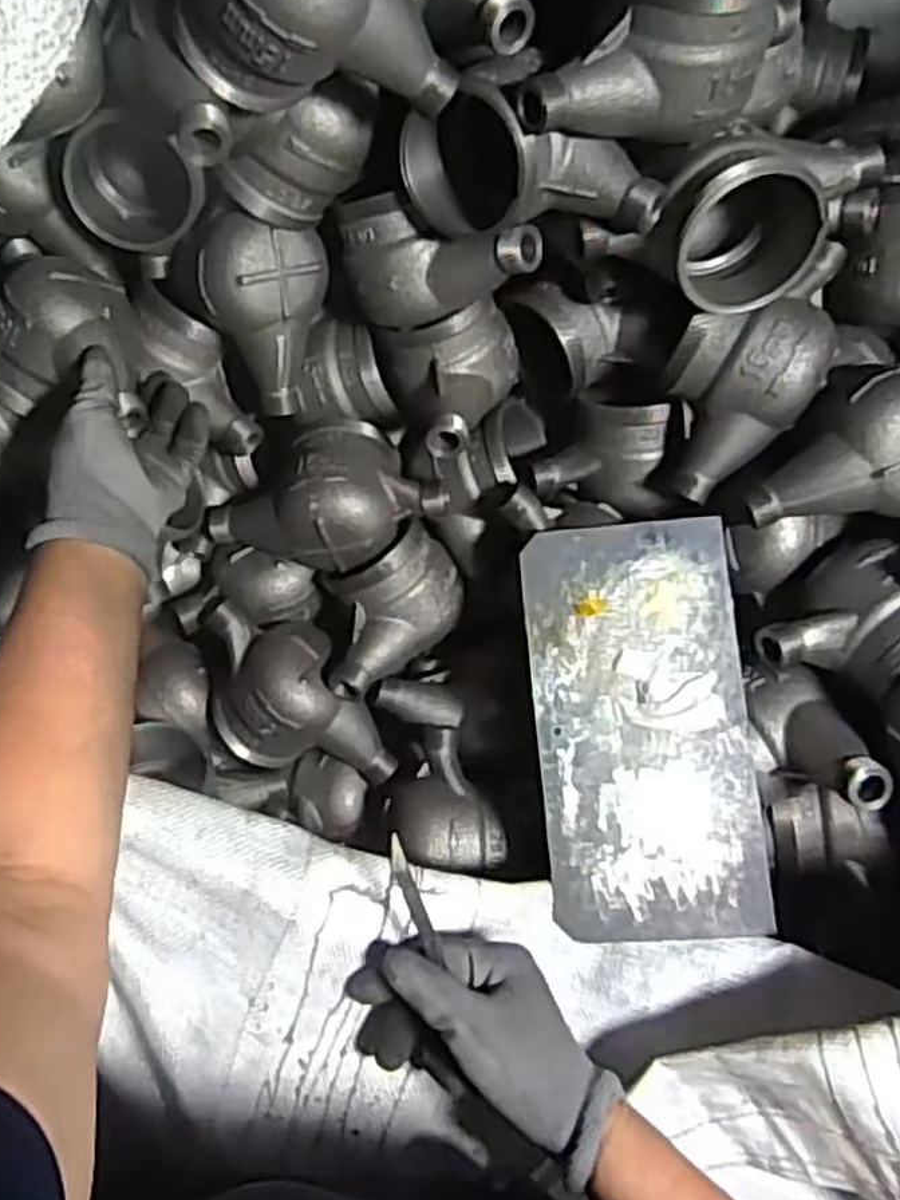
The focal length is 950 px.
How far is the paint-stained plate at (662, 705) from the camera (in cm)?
56.5
